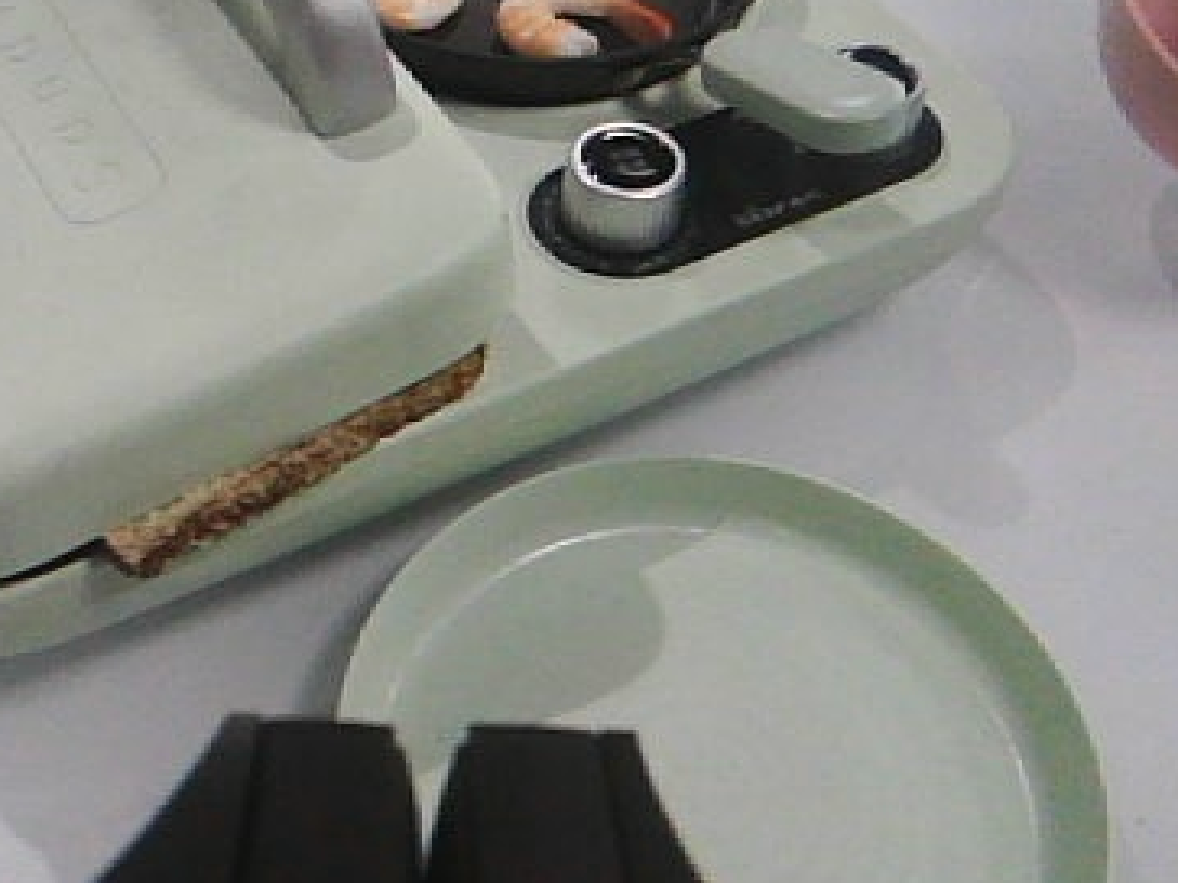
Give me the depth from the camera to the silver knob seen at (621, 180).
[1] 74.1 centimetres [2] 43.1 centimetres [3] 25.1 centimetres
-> 2
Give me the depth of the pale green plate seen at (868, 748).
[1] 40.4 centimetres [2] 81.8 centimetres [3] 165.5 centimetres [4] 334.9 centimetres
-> 1
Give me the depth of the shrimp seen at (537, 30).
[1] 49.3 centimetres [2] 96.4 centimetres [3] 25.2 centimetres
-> 1
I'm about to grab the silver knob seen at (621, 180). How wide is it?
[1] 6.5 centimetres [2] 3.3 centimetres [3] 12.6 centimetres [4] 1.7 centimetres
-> 2
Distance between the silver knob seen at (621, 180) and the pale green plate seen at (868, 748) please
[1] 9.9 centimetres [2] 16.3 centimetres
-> 2
